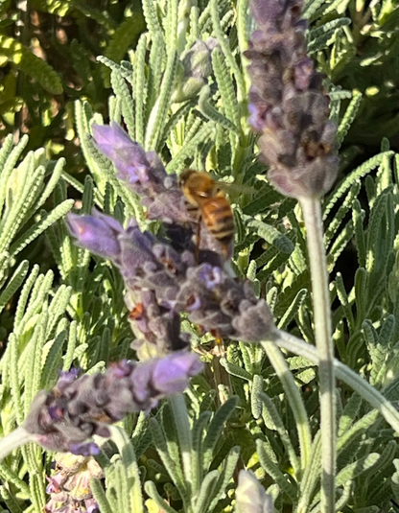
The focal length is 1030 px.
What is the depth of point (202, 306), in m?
0.14
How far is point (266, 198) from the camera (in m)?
0.20
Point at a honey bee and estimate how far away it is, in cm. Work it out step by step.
Position in the image: (208, 205)
Edge pixels: (188, 169), (227, 252)
Size in pixels = √((227 − 188)² + (252 − 169)²) = 92 px
Real size ≈ 1.4 cm
Distance from the camera = focal length × real size / size in pixels = 1030 × 1.4 / 92 = 15.7 cm
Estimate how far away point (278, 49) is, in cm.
13.4
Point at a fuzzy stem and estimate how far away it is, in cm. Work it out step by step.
Position in the image: (322, 347)
Edge pixels: (314, 198), (331, 511)
Size in pixels = √((331 − 314)² + (511 − 198)²) = 313 px
Real size ≈ 4.0 cm
Distance from the camera = focal length × real size / size in pixels = 1030 × 4.0 / 313 = 13.2 cm
